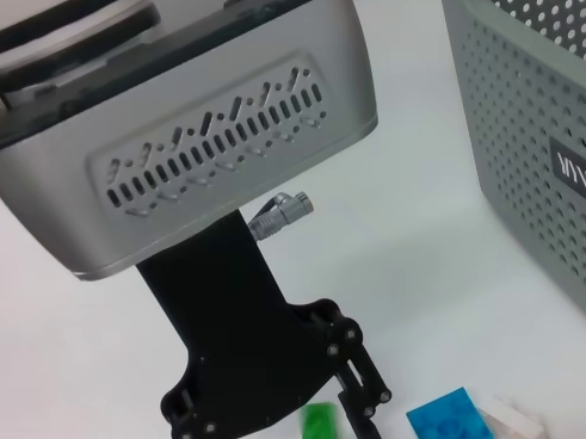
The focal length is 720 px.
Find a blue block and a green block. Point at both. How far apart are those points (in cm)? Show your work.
Blue block: pixel (449, 428), depth ≈ 34.0 cm
Green block: pixel (320, 437), depth ≈ 35.1 cm
Offset across the image ≈ 6.1 cm
Depth offset = 35.1 - 34.0 = 1.1 cm
Total distance = √(offset across the image² + depth offset²) = √(6.1² + 1.1²) = 6.2 cm
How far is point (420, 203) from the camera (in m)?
0.487
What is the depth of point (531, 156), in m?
0.348
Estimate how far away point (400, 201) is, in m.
0.496
